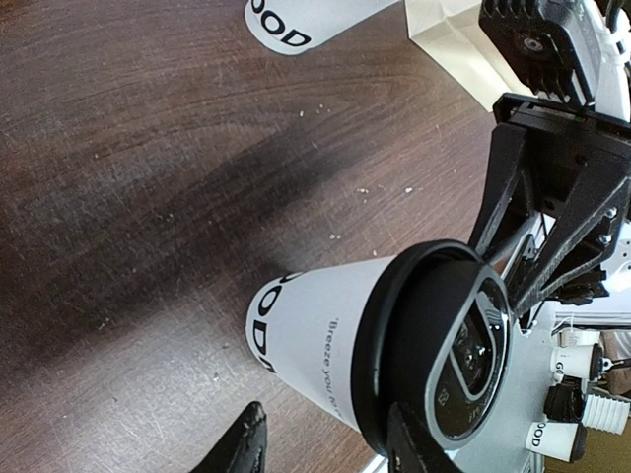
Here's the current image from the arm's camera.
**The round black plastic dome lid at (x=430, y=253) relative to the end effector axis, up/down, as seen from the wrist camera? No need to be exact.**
up 37 mm

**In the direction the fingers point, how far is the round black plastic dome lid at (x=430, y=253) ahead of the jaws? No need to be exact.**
about 40 mm

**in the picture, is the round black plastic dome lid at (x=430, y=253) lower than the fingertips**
no

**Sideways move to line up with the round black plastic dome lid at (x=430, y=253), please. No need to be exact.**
right 36 mm

